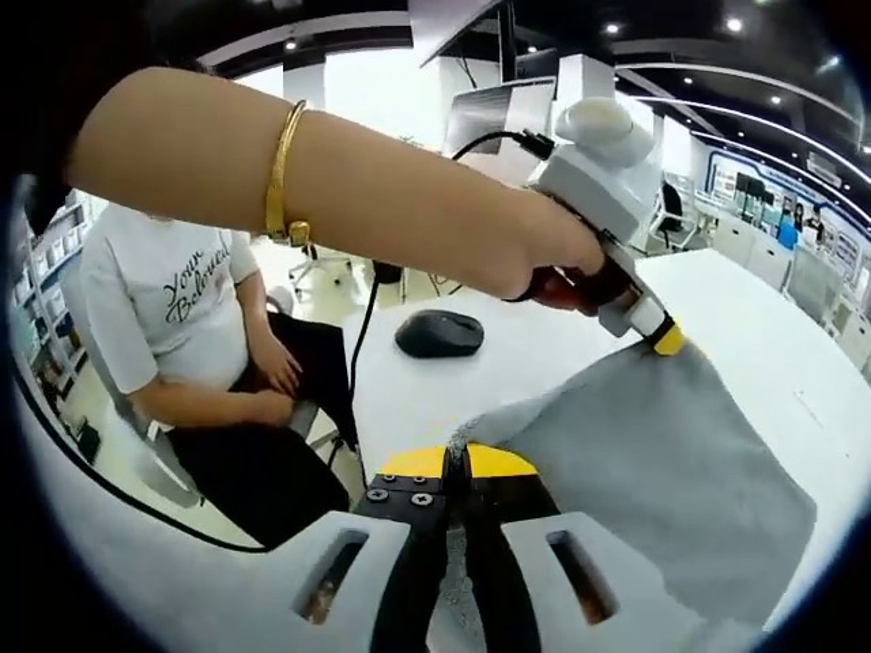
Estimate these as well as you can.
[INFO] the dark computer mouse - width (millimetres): 54
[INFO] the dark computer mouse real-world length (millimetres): 99
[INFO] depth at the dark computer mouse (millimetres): 313
